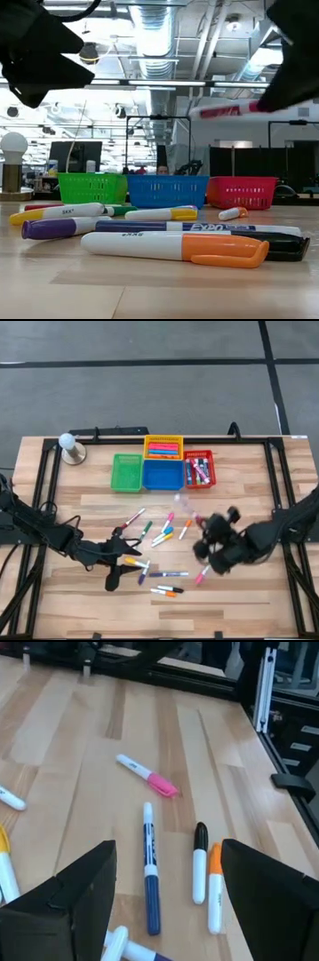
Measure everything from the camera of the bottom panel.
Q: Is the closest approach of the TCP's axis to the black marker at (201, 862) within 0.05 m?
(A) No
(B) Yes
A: A
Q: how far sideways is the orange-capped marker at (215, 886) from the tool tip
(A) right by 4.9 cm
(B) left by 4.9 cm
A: A
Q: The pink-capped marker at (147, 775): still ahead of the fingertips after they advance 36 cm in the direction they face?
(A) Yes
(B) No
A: B
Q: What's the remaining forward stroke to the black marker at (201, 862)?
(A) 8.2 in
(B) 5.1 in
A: B
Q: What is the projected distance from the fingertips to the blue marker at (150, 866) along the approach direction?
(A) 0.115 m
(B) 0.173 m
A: A
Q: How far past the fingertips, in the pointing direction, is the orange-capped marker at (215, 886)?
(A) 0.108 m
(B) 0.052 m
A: A
